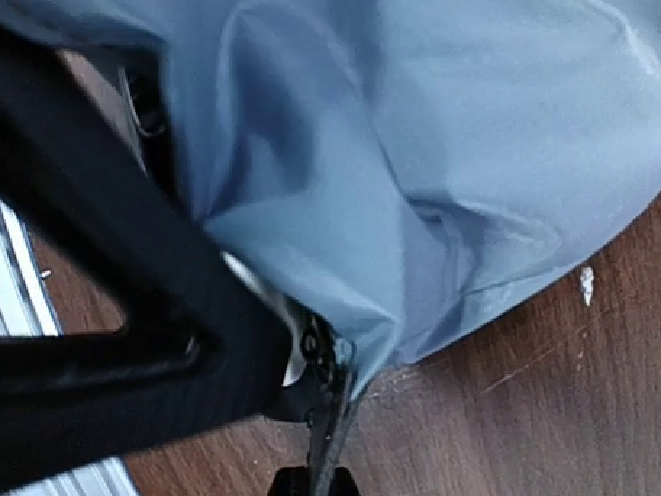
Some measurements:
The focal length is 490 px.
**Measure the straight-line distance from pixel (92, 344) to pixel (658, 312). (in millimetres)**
120 mm.

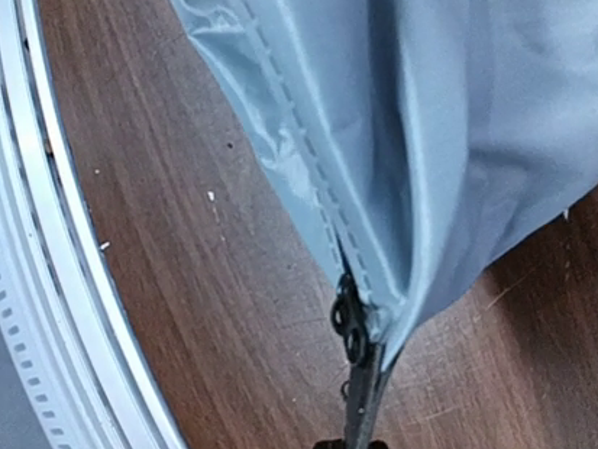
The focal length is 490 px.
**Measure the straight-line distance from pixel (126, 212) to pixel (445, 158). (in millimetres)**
167 mm.

